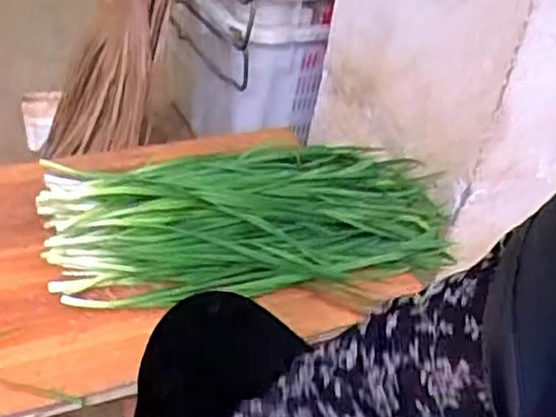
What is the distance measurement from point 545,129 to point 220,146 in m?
0.409

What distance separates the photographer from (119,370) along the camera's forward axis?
667mm

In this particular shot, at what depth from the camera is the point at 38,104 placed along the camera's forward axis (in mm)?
1304

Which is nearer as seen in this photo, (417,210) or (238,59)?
(417,210)

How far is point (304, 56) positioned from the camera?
1156 millimetres

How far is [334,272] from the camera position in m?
0.793

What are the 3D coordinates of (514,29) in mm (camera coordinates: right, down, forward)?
(263, -199, 830)

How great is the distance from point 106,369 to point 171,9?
2.325ft

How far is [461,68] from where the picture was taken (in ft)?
3.073

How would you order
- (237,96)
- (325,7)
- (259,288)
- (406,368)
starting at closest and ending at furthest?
(406,368) < (259,288) < (325,7) < (237,96)

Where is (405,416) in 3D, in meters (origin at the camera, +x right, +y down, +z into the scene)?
(0.059, 0.095, 0.335)

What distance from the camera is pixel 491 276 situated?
12.32 inches

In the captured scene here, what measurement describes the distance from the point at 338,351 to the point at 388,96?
717mm

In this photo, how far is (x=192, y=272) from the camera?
74.8cm

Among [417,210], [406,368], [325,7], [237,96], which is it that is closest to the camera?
[406,368]

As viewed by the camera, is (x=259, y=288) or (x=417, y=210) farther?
(x=417, y=210)

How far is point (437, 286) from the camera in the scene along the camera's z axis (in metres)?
0.358

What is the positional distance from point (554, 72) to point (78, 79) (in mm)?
685

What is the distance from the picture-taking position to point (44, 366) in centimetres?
65.4

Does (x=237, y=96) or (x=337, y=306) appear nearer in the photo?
(x=337, y=306)

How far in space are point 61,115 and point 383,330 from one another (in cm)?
98.3

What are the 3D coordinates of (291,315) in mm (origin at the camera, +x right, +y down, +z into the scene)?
(14, 111, 753)

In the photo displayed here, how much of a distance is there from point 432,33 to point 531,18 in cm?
16.8
